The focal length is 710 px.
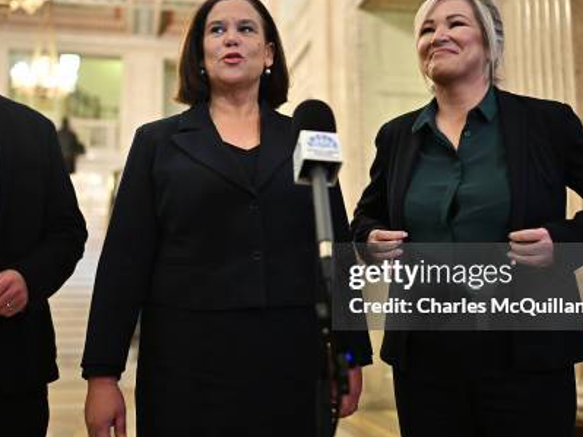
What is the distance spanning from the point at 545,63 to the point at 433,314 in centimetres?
211

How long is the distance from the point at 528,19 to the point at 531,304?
90.1 inches

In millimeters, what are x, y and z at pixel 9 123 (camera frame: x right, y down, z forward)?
(-705, -237, 1731)

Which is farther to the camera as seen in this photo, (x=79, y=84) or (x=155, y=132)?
(x=79, y=84)

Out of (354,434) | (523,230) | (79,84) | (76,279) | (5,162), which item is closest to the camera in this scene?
(523,230)

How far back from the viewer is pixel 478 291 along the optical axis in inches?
57.1

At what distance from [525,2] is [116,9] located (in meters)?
12.4

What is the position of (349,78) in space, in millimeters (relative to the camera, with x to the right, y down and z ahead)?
(499, -1205, 6085)

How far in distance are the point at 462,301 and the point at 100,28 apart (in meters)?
15.1

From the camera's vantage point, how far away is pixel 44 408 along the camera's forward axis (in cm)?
168

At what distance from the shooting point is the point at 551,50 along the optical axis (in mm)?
3173

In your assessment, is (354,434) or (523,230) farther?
(354,434)

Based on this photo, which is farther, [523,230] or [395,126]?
[395,126]

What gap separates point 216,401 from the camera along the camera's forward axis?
4.72ft

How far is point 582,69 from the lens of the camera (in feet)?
9.99

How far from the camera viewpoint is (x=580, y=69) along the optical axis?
3.04m

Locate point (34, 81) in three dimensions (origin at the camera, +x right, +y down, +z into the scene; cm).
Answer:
(-411, -219, 1106)

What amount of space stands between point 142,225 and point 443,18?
0.80 metres

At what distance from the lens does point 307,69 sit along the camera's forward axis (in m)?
7.63

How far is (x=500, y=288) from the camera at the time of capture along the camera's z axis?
4.75ft

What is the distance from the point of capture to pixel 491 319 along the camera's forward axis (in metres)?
1.45

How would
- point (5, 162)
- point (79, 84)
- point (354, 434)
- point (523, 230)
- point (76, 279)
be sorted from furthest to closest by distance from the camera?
point (79, 84) → point (76, 279) → point (354, 434) → point (5, 162) → point (523, 230)

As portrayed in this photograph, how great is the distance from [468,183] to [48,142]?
1047 mm
